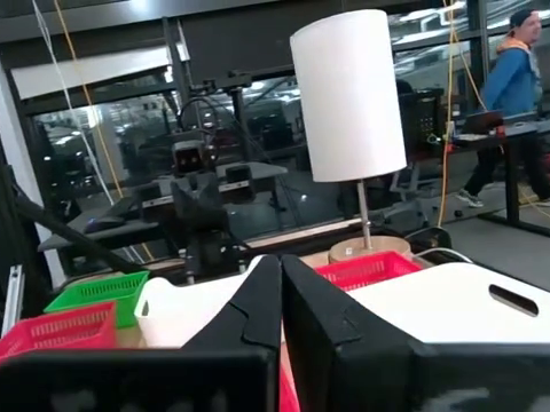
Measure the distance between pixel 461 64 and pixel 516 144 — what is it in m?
1.395

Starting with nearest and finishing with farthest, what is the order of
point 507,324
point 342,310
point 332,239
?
1. point 342,310
2. point 507,324
3. point 332,239

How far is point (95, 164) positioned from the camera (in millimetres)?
3533

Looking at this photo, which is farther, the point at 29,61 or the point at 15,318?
the point at 29,61

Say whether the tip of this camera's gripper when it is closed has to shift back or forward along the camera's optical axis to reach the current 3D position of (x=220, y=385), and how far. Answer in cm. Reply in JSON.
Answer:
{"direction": "back", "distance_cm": 7.5}

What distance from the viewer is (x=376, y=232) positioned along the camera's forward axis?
808mm

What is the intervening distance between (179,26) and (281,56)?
1008 mm

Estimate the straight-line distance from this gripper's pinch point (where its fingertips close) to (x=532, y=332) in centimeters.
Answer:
34.7

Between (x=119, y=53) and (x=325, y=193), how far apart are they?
2449 millimetres

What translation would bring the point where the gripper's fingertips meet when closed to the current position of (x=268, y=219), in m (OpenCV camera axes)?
(-0.071, 0.115, 3.664)

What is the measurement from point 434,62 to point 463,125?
1526 millimetres

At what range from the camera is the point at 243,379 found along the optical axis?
0.115ft

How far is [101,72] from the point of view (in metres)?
3.412

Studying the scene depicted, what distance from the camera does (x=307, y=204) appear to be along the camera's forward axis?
3888 millimetres

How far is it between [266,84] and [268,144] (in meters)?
0.598

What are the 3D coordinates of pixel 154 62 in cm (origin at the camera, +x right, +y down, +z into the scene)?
(-117.0, -139.1, 351.2)

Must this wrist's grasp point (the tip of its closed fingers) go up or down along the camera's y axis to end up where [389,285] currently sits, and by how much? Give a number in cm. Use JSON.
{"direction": "down", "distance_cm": 7.1}

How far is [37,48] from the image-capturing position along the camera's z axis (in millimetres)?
3223

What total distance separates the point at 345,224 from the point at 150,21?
333.4cm

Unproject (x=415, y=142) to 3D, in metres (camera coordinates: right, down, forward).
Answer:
(0.977, -0.445, 2.680)

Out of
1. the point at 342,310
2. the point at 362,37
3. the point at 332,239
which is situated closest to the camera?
the point at 342,310

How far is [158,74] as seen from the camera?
3575 millimetres

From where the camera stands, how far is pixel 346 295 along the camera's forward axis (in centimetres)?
8.0

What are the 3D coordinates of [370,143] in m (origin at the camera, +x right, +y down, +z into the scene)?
(0.146, -0.096, 0.586)

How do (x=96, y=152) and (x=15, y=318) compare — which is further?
(x=96, y=152)

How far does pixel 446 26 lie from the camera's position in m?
4.035
